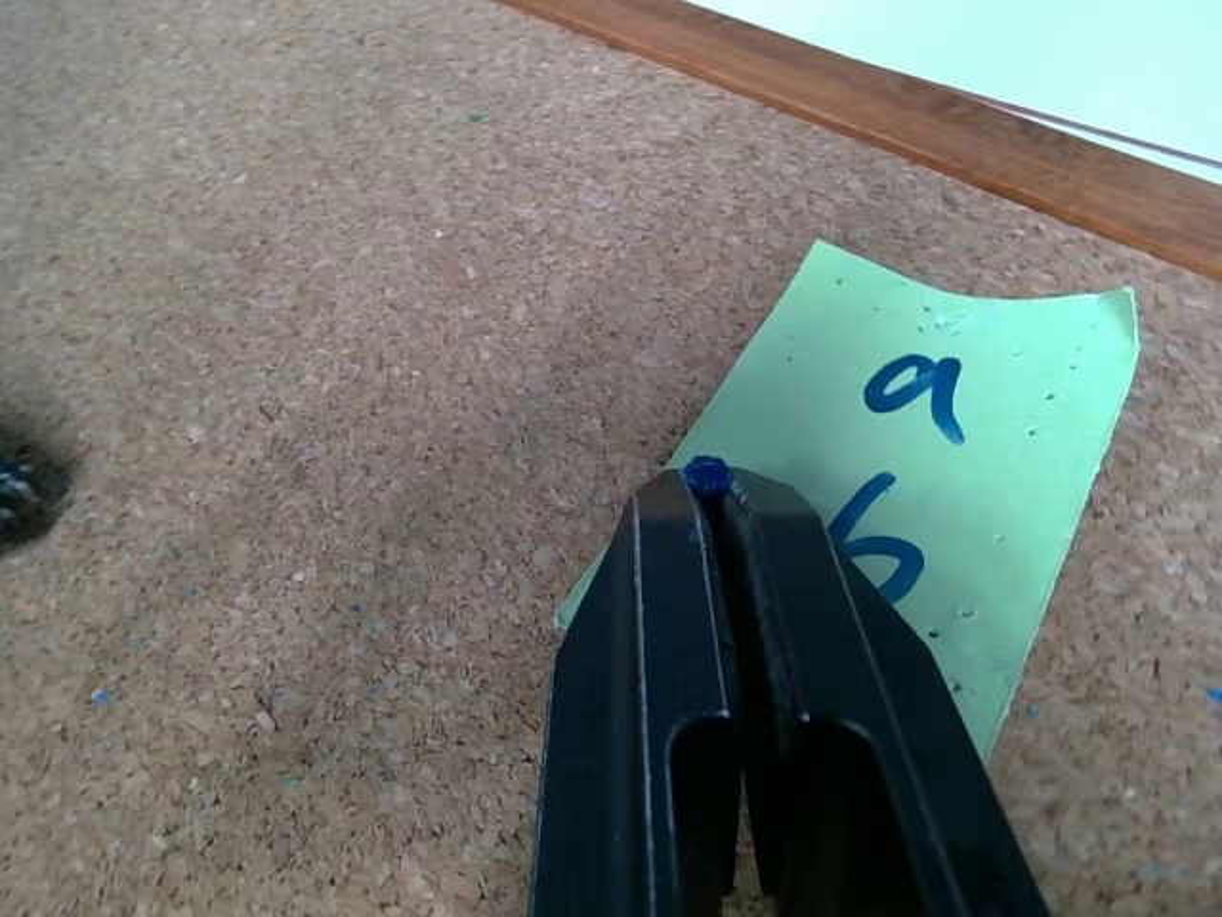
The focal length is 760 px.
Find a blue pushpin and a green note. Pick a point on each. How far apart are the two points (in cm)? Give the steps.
Blue pushpin: at (707, 472), depth ≈ 9.7 cm
Green note: at (938, 514), depth ≈ 10.0 cm
Offset across the image ≈ 3.2 cm
Depth offset = 10.0 - 9.7 = 0.3 cm
Distance = √(offset across the image² + depth offset²) = √(3.2² + 0.3²) = 3.2 cm
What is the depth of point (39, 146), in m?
0.164
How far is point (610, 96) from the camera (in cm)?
15.2
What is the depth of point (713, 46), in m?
0.153
